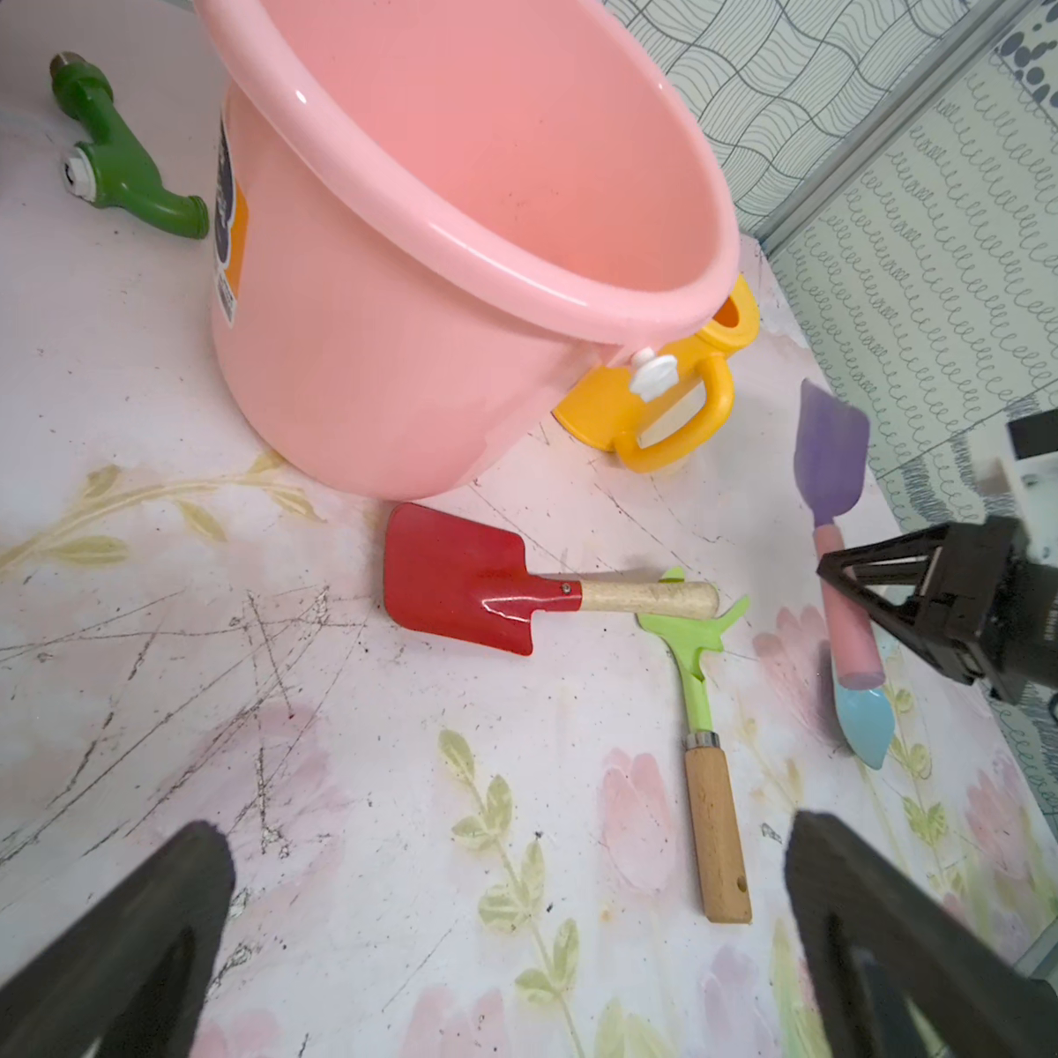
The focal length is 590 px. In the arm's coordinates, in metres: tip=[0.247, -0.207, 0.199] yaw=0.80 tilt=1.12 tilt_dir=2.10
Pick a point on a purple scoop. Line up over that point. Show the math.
Purple scoop: pixel (829, 497)
Going straight down, the gripper lands at: (285, 901)
Gap right in the image ≈ 0.315 m
Gap up in the image ≈ 0.230 m
Image right, in the arm's axes = (cos(yaw), sin(yaw)) = (cos(0.80), sin(0.80)) = (0.697, 0.717)
Image up, in the arm's axes = (-sin(yaw), cos(yaw)) = (-0.717, 0.697)
Move = gap right × image right + gap up × image up = 0.315 × (0.697, 0.717) + 0.230 × (-0.717, 0.697) = (0.055, 0.386) m
Goal = tip + move = (0.247, -0.207) + (0.055, 0.386) = (0.302, 0.179) m
Length of the move = √(0.055² + 0.386²) = 0.390 m
Lined up before the move (within 0.02 m)? 0.390 ≥ 0.02, so no
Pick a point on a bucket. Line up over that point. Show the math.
Bucket: pixel (476, 229)
Going straight down, the gripper lands at: (285, 901)
Gap right in the image ≈ -0.014 m, ignoring height (the point only appears right of the landing spot because of the viewpoint)
Gap up in the image ≈ 0.134 m
Image right, in the arm's axes = (cos(yaw), sin(yaw)) = (cos(0.80), sin(0.80)) = (0.697, 0.717)
Image up, in the arm's axes = (-sin(yaw), cos(yaw)) = (-0.717, 0.697)
Move = gap right × image right + gap up × image up = -0.014 × (0.697, 0.717) + 0.134 × (-0.717, 0.697) = (-0.106, 0.083) m
Goal = tip + move = (0.247, -0.207) + (-0.106, 0.083) = (0.141, -0.124) m
Length of the move = √((-0.106)² + 0.083²) = 0.135 m
Lined up before the move (within 0.02 m)? 0.135 ≥ 0.02, so no
